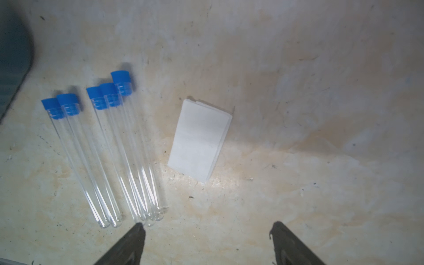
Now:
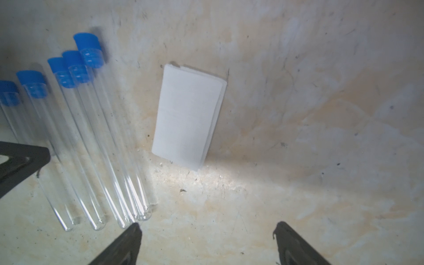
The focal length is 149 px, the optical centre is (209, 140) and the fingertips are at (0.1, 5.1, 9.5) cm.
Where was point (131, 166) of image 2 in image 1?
[148, 175]
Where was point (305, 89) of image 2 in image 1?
[292, 126]
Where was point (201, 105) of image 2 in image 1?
[211, 131]
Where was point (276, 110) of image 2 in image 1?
[270, 140]
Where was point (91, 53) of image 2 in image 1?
[124, 86]
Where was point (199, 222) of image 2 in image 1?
[203, 223]
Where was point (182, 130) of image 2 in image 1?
[194, 150]
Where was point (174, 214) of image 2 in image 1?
[182, 216]
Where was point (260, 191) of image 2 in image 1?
[254, 201]
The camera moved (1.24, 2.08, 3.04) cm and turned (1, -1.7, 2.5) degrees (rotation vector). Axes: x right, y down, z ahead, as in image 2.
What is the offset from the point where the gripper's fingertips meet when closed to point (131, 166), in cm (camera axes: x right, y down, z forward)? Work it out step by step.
Match in image 1: (148, 175)
Lens distortion: small
Without the rotation = (148, 175) rotated by (-1, 1.7, -2.5) degrees = (154, 180)
Parallax in x = 154 − 131 = 23 px
Pixels from centre = 154 − 209 = -55 px
Depth = (focal length × move right − pixels from centre × move ahead) ÷ parallax = (149 × 1.24 − (-55) × 3.04) ÷ 23 = (184.76 − (-167.2)) ÷ 23 = 351.96 ÷ 23 = 15.3 cm
Right of the camera ≈ -8.1 cm
Down from the camera ≈ 2.4 cm
From the fingertips = (right, down, depth) − fingertips = (-8.1, 2.4, 15.3) − (0.1, 5.1, 9.5) = (-8.2, -2.7, 5.8) cm
Between the fingers? no
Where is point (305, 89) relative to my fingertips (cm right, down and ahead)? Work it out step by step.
Match in image 1: (292, 126)
Lens distortion: small
Without the rotation = (292, 126) rotated by (-1, 1.7, -2.5) degrees = (297, 125)
Parallax in y = 125 − 89 = 36 px
Pixels from centre = 125 − 140 = -15 px
Depth = (focal length × move down − pixels from centre × move ahead) ÷ parallax = (149 × 2.08 − (-15) × 3.04) ÷ 36 = (309.92 − (-45.6)) ÷ 36 = 355.52 ÷ 36 = 9.9 cm
Right of the camera ≈ 6.4 cm
Down from the camera ≈ -3.2 cm
From the fingertips = (right, down, depth) − fingertips = (6.4, -3.2, 9.9) − (0.1, 5.1, 9.5) = (6.3, -8.3, 0.4) cm
Between the fingers? no
